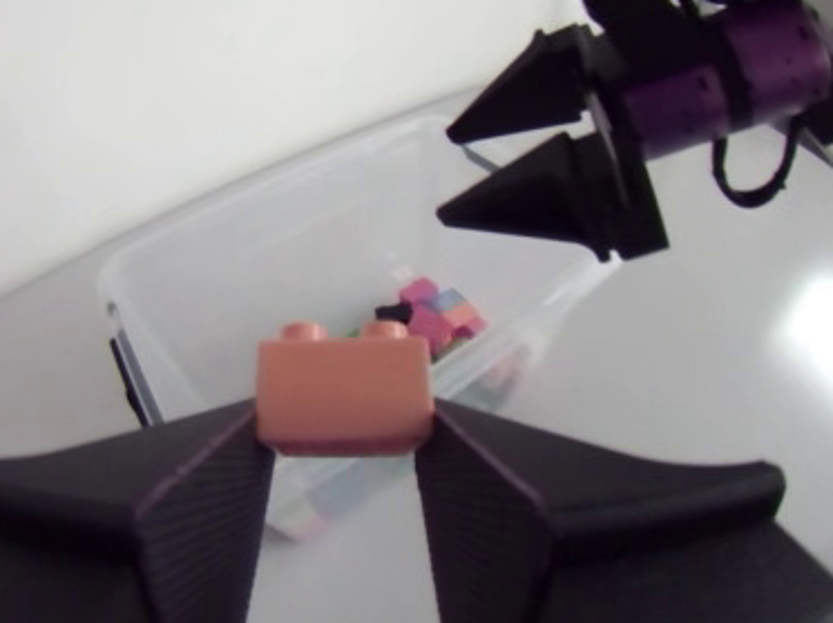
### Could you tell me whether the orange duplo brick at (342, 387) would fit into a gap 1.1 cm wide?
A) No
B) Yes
A

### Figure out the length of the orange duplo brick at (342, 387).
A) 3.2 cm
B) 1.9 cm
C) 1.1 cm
A

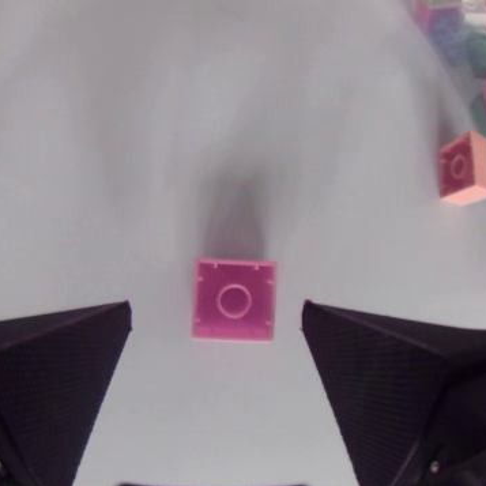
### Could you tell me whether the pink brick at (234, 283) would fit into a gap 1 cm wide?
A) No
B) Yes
A

